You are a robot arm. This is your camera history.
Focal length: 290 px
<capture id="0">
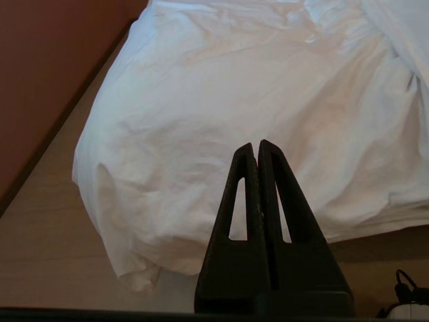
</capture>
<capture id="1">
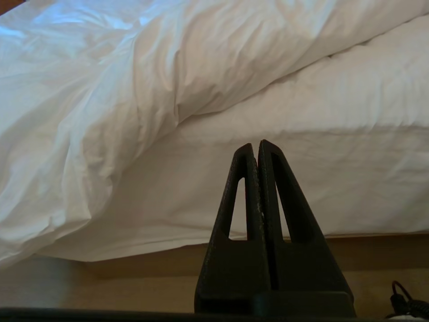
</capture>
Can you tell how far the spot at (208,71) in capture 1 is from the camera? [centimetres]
approx. 37.0 cm
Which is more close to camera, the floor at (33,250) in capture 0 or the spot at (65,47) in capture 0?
the floor at (33,250) in capture 0
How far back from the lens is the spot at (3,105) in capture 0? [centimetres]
approx. 125.1 cm
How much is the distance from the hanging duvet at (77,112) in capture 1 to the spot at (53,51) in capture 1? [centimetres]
approx. 30.3 cm
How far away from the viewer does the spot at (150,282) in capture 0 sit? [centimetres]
approx. 52.4 cm
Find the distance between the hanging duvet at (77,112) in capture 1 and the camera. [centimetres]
approx. 34.7 cm
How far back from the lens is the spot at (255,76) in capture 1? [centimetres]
approx. 40.5 cm
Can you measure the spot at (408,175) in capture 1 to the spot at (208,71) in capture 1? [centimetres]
approx. 33.3 cm
